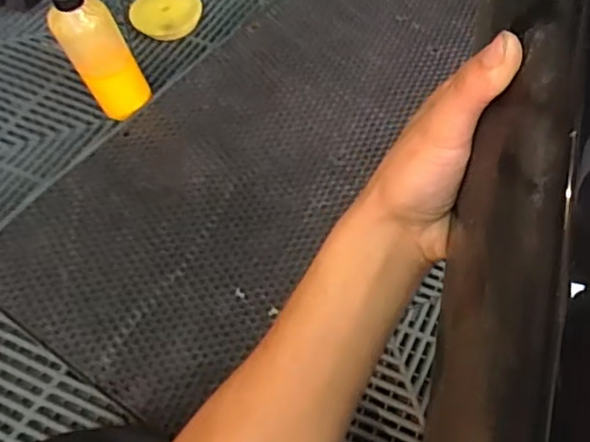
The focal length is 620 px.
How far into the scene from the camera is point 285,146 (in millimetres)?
833

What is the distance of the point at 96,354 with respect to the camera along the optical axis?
2.419 ft

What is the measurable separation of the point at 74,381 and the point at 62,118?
371 millimetres

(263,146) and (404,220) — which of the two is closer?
(404,220)

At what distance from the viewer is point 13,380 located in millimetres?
752

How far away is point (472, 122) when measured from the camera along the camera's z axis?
28.0cm

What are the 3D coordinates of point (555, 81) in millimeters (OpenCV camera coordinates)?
(103, -55, 226)

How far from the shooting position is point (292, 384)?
13.13 inches

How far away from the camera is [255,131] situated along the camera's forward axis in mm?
842

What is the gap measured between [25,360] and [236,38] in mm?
484

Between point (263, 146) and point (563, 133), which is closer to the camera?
point (563, 133)

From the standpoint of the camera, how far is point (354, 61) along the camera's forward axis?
874 mm

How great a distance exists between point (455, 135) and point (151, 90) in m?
0.692

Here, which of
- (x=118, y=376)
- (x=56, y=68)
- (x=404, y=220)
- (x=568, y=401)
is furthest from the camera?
(x=56, y=68)

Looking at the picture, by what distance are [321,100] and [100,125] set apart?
0.959ft

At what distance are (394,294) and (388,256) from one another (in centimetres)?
2.2

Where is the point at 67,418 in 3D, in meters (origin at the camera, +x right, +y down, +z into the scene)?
(-0.212, 0.191, 0.728)

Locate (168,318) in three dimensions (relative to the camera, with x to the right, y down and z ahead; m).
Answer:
(-0.124, 0.100, 0.740)

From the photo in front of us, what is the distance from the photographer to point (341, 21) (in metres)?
0.906

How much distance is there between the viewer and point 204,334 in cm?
73.4

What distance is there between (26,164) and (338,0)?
1.541 feet

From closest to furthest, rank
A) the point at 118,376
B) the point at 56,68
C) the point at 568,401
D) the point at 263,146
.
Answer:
the point at 568,401, the point at 118,376, the point at 263,146, the point at 56,68

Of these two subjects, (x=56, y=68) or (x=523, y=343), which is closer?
(x=523, y=343)
